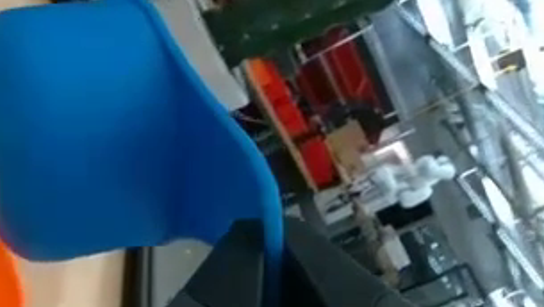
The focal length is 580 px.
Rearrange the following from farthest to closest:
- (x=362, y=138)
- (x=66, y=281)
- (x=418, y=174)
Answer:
(x=362, y=138) > (x=418, y=174) > (x=66, y=281)

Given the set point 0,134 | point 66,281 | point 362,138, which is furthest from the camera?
point 362,138

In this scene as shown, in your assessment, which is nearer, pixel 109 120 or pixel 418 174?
pixel 109 120

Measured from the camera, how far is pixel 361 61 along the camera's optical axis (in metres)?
5.089

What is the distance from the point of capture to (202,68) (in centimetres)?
50.5

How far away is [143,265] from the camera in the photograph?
18.02 inches

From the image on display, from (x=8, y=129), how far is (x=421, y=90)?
541.7 cm

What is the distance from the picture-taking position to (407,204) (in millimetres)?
3743

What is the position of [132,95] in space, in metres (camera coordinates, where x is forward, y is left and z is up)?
(0.137, 0.034, 0.014)

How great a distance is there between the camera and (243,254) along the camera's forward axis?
8.7cm

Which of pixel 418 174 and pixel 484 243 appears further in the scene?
pixel 484 243

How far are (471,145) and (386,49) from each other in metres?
1.165

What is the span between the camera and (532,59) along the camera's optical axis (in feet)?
15.955

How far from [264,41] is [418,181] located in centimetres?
326.7

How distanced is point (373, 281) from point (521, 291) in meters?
5.639

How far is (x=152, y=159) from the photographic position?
14.1 cm

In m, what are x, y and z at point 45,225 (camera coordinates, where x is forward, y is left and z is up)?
(0.140, 0.057, -0.018)

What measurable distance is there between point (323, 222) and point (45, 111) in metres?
3.796

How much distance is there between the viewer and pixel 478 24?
5075mm

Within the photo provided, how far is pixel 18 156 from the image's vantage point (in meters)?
0.135

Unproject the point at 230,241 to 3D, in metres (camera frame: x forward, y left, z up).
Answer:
(0.093, 0.007, -0.014)

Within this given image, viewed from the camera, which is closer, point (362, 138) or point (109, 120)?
point (109, 120)

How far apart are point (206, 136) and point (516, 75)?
536.7 centimetres
